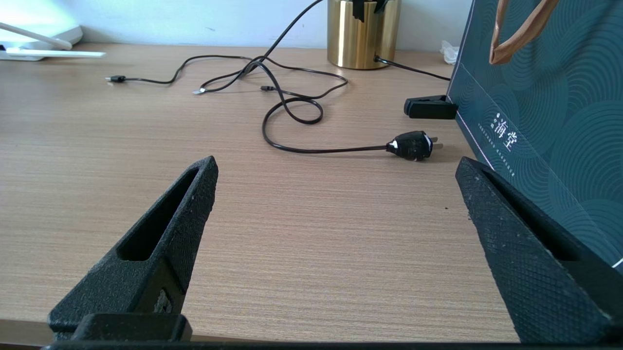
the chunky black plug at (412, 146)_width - 2.8 cm
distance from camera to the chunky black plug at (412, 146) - 30.2 cm
